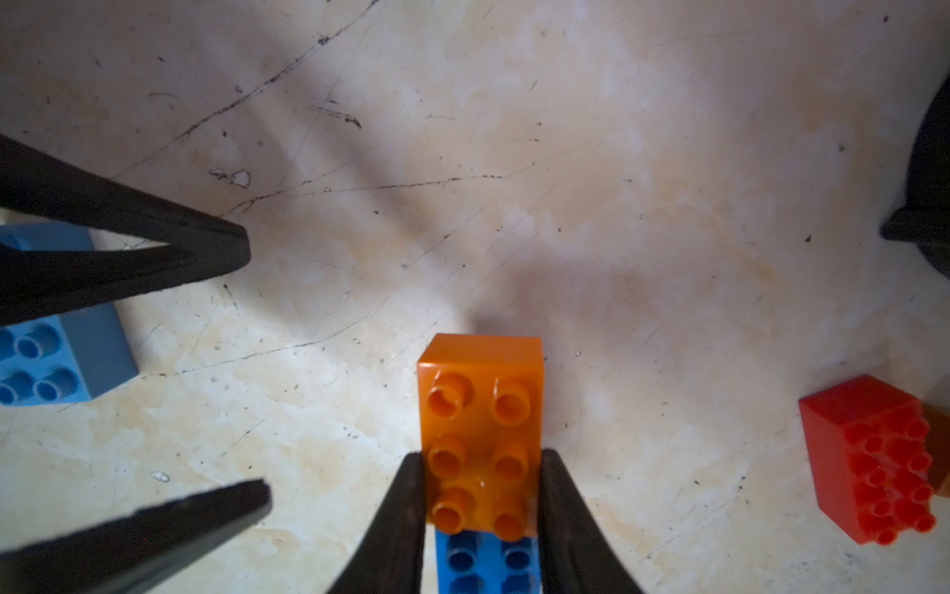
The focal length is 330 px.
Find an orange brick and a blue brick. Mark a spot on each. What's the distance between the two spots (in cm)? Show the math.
Orange brick: at (480, 374), depth ~ 8.3 cm
Blue brick: at (483, 564), depth ~ 8.8 cm
Offset across the image ~ 4.8 cm
Depth offset = 8.8 - 8.3 = 0.5 cm
Straight-line distance = sqrt(offset across the image**2 + depth offset**2) = sqrt(4.8**2 + 0.5**2) = 4.8 cm
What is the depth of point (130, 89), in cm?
11.7
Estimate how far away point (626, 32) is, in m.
0.115
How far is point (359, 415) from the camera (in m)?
0.151
